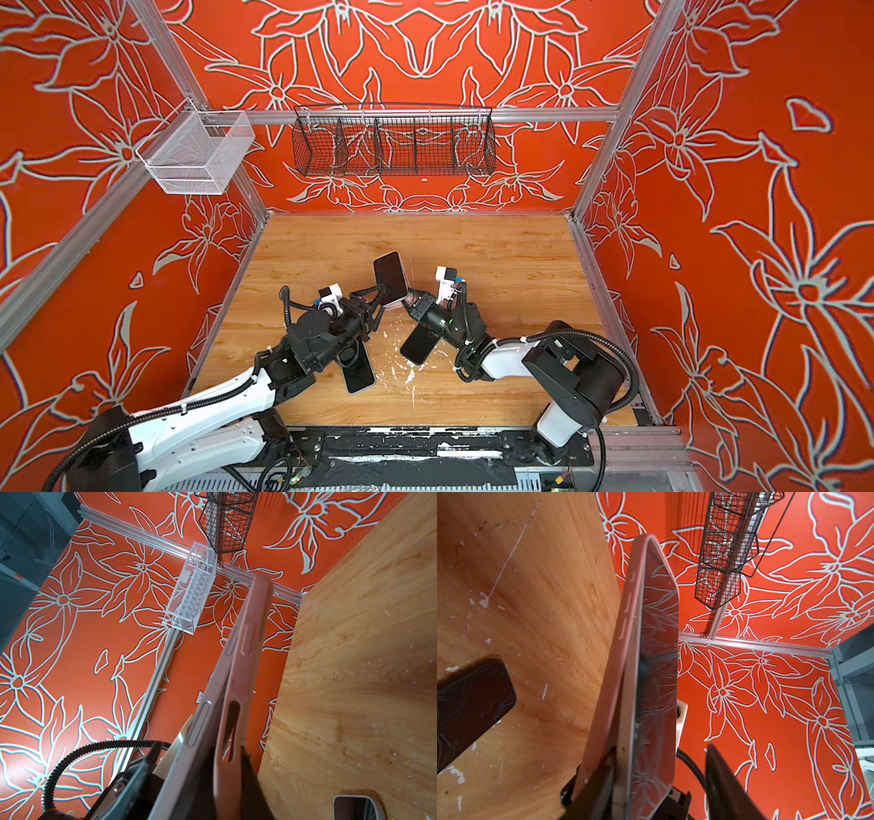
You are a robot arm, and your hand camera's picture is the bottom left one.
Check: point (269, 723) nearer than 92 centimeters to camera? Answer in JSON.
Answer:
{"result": true}
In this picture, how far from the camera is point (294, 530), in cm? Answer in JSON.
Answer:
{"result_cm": 50}
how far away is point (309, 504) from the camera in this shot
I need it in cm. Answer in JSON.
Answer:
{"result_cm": 43}
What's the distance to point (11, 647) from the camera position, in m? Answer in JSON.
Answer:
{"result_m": 0.66}
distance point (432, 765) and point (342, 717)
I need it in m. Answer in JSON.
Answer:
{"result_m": 0.14}
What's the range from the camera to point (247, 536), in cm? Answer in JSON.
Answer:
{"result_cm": 58}
